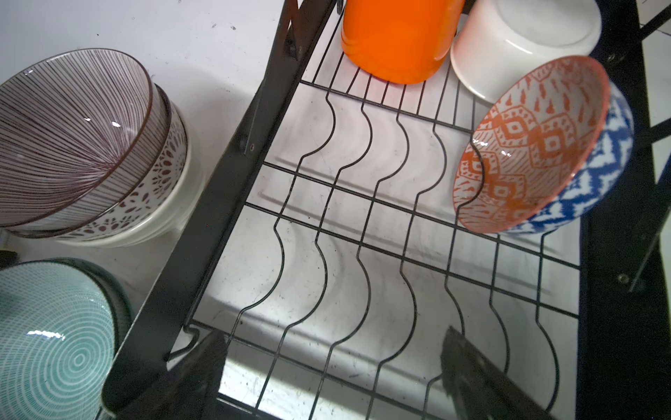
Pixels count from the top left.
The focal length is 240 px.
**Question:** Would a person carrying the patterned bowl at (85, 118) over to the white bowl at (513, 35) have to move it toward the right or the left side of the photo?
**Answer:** Right.

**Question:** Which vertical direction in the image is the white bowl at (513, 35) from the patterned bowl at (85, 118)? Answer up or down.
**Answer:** Up.

